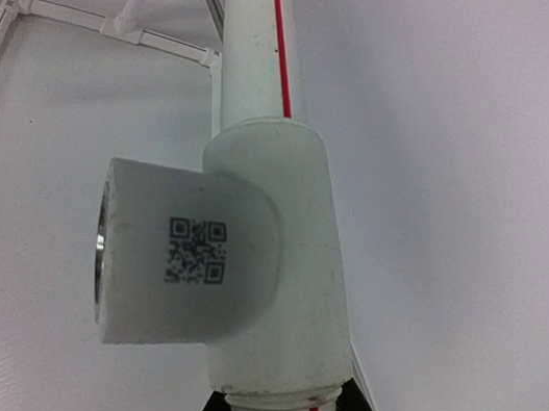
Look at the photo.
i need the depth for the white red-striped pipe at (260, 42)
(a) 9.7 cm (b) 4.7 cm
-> a
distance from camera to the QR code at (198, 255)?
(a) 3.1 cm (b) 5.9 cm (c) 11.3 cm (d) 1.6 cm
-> b
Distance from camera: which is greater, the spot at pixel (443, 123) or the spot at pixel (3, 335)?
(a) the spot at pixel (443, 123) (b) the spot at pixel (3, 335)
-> a
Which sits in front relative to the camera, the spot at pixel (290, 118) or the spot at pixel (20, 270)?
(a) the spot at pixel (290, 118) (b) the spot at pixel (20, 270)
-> a
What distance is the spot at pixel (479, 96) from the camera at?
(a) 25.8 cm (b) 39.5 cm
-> b
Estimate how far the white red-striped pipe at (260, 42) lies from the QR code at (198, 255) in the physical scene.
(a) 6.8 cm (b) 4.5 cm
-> a
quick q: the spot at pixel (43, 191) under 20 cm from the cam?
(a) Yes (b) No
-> b
